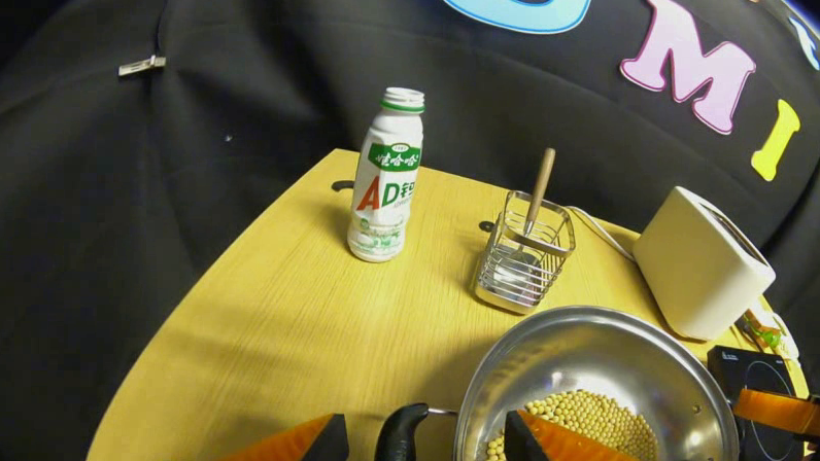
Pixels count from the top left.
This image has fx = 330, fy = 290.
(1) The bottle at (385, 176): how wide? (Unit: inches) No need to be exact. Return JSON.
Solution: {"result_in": 2}
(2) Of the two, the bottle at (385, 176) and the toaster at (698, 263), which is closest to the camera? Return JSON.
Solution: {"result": "bottle"}
